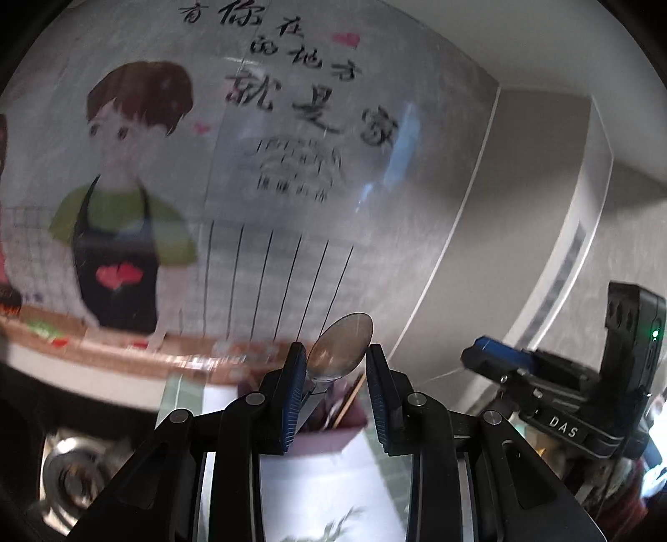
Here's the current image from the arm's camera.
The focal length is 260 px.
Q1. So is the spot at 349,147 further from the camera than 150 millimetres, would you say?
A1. Yep.

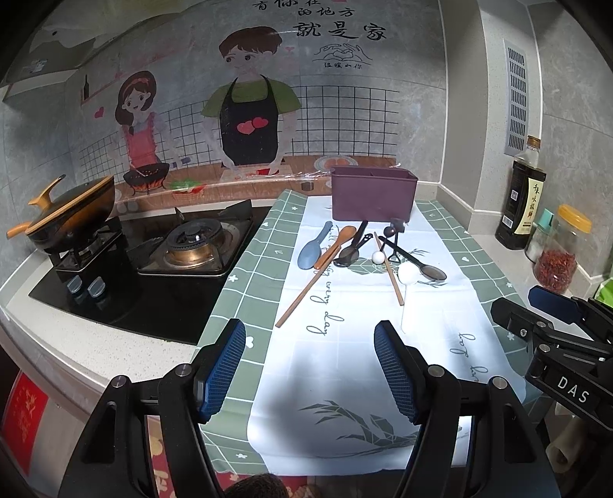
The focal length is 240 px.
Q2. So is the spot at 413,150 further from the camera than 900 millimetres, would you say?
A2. Nope.

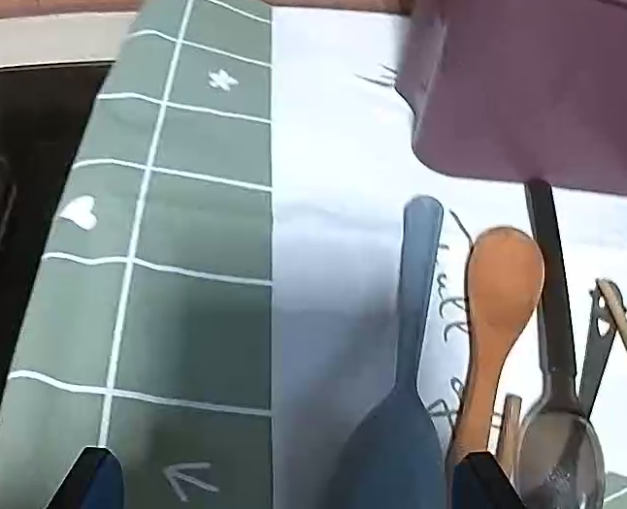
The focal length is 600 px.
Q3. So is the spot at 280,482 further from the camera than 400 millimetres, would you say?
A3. Nope.

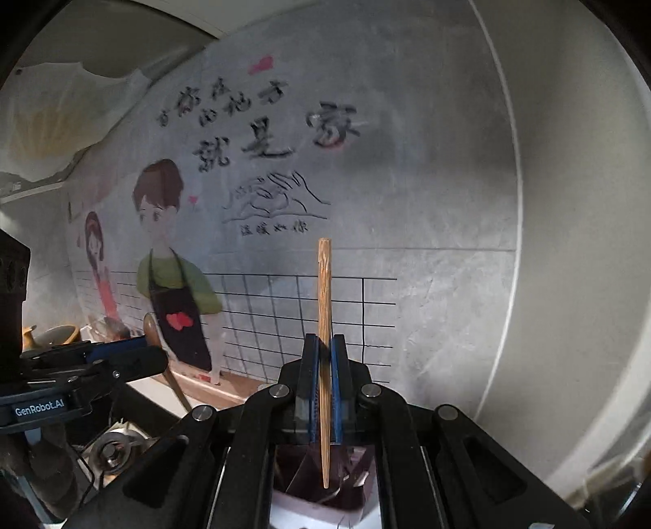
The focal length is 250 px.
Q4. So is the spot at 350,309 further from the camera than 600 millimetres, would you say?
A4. Nope.

